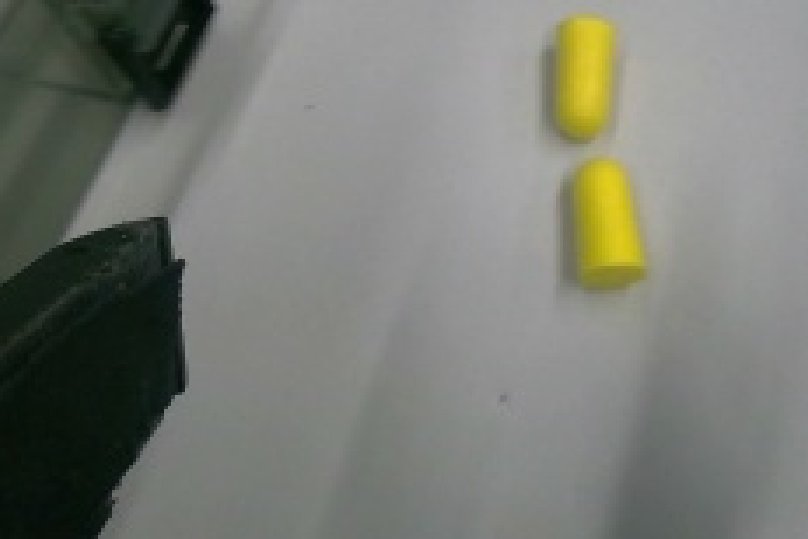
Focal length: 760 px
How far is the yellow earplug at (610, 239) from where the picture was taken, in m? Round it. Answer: Approximately 0.14 m.
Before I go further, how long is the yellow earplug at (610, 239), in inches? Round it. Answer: Approximately 1 in.
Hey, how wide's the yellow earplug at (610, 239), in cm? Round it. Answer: Approximately 1 cm.
